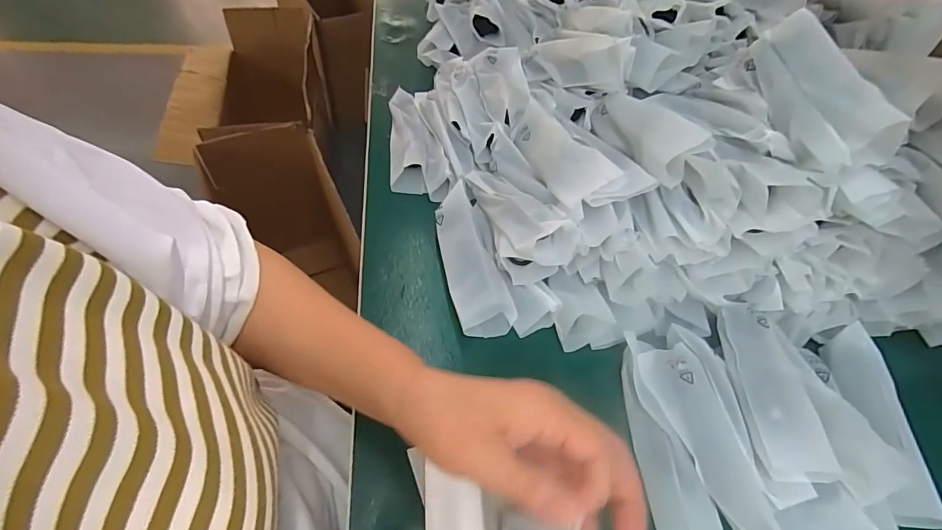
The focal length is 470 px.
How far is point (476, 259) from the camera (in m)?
0.437
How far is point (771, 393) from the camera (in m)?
0.371
